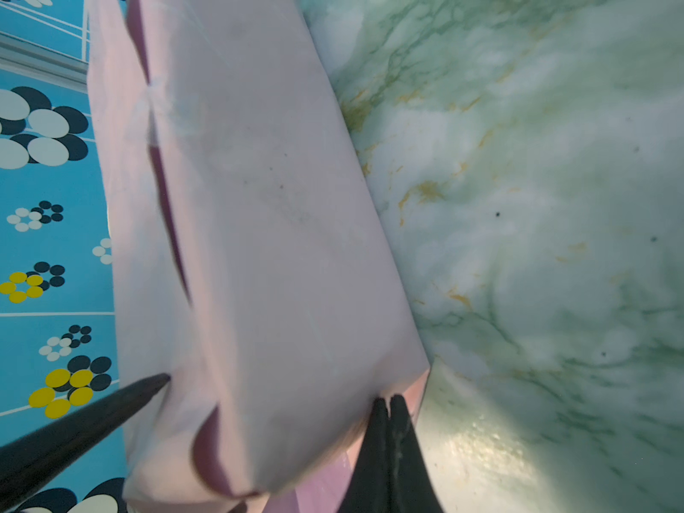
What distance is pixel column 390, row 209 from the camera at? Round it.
about 13 cm

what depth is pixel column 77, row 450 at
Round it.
about 10 cm

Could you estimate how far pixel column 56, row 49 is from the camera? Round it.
about 58 cm

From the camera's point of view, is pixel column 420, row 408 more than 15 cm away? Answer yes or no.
no

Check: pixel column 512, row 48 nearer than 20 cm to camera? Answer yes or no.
yes

